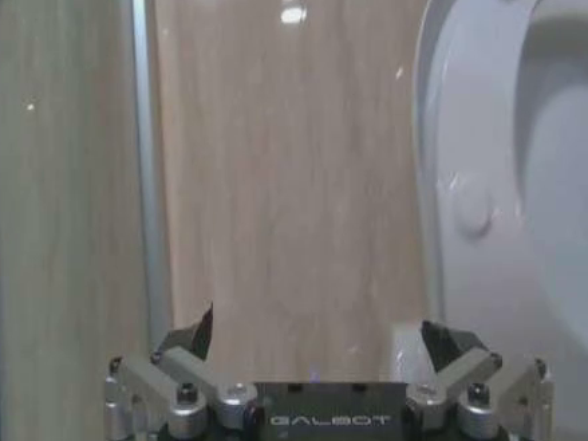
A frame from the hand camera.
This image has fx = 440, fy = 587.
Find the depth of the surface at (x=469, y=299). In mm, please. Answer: 414 mm
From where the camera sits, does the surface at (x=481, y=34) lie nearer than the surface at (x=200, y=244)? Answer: yes
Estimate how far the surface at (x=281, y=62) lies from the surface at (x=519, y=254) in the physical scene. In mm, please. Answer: 456 mm
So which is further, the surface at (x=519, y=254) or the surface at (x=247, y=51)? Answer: the surface at (x=247, y=51)
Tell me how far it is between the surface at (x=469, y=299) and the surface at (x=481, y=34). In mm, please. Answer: 214 mm
